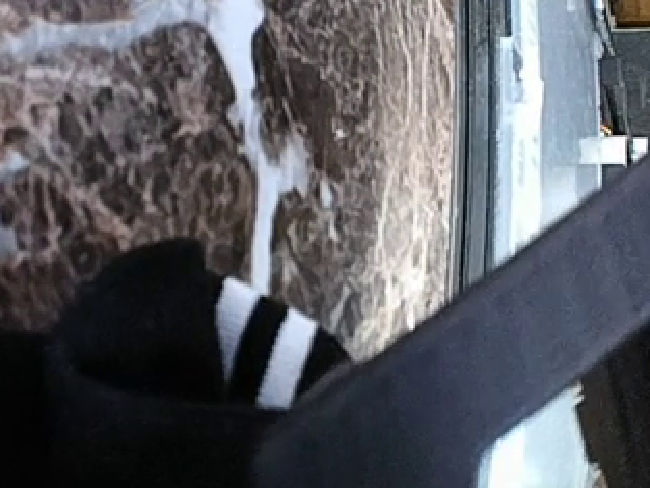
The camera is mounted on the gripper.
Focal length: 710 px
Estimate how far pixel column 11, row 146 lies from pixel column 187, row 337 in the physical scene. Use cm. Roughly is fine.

About 3 cm.

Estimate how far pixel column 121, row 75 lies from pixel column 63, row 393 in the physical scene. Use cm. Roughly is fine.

About 4 cm.

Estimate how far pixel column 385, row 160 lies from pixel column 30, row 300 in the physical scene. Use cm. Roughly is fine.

About 10 cm.

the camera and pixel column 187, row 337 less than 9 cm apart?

yes

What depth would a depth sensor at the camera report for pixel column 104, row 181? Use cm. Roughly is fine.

It's roughly 8 cm from the lens.

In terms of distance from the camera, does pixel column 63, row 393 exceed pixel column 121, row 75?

no

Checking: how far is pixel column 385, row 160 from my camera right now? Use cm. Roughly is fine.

The camera is 16 cm from pixel column 385, row 160.

